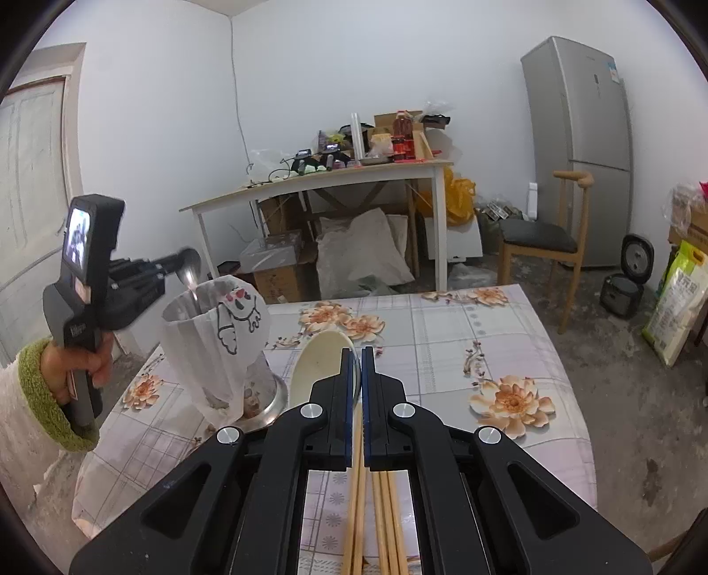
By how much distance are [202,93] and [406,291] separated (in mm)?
2270

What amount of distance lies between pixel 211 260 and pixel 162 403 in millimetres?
1065

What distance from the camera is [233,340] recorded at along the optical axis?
241 mm

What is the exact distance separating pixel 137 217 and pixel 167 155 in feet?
1.67

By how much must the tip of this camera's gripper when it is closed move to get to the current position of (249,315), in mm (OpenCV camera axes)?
(-117, -11, 135)

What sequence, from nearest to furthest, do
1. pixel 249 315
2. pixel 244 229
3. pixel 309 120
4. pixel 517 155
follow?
pixel 249 315 < pixel 517 155 < pixel 309 120 < pixel 244 229

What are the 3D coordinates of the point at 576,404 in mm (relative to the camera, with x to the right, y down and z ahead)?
(296, 157, 263)

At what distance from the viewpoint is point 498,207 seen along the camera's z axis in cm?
171.6

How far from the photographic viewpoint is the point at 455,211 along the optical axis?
1.67 metres

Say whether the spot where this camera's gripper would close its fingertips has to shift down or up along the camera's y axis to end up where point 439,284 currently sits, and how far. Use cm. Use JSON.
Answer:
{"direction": "up", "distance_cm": 6.1}

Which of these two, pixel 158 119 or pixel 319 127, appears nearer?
pixel 158 119

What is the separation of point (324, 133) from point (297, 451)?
6.660 ft

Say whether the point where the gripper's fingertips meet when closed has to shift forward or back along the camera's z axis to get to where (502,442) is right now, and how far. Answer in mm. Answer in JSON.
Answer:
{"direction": "back", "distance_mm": 69}

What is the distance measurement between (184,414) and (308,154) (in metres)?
1.44

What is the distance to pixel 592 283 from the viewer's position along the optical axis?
1.29 m

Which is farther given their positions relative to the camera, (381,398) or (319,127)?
(319,127)

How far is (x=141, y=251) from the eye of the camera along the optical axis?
1244 millimetres

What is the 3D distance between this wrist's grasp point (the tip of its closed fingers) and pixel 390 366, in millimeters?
257

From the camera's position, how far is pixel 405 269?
1.55m

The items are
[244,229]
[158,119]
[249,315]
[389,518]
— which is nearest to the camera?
[389,518]

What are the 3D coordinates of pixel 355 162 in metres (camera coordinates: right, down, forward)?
(-0.036, -0.692, 1.360)

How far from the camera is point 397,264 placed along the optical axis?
60.88 inches

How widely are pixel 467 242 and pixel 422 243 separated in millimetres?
313

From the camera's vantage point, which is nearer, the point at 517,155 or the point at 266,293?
the point at 266,293

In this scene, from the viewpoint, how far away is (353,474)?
227 millimetres

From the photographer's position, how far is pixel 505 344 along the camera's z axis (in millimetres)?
366

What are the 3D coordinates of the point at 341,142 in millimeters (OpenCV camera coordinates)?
(-141, -1026, 1676)
